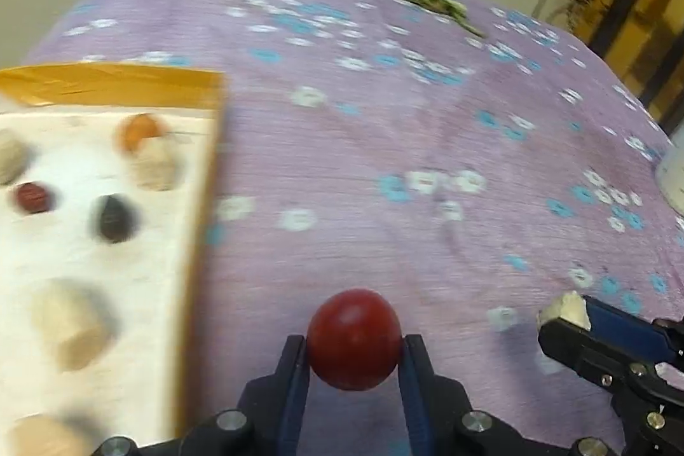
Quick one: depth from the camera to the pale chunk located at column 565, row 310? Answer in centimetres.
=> Approx. 15.2 cm.
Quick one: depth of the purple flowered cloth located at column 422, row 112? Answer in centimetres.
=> Approx. 31.9 cm.
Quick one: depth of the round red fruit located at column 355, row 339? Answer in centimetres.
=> Approx. 10.7 cm.
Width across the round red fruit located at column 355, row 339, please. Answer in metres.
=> Approx. 0.028 m.
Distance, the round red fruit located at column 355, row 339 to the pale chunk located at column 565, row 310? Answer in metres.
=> Approx. 0.103 m.
